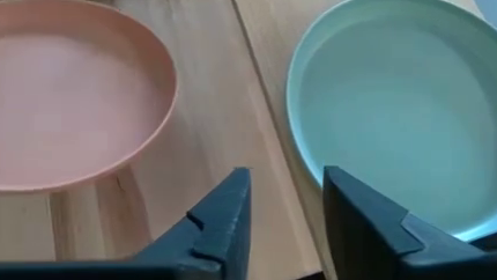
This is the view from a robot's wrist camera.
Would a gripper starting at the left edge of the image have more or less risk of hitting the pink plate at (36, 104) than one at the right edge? More.
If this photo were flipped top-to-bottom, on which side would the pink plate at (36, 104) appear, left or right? Left.
